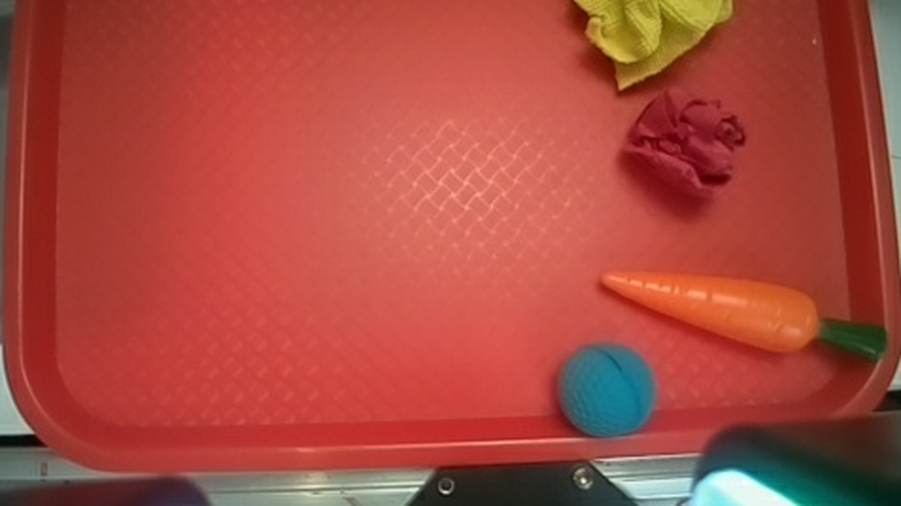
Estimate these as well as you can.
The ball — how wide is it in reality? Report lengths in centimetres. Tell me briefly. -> 4.0 centimeters
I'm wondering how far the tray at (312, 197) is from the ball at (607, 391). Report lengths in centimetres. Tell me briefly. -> Just about 15.5 centimeters.
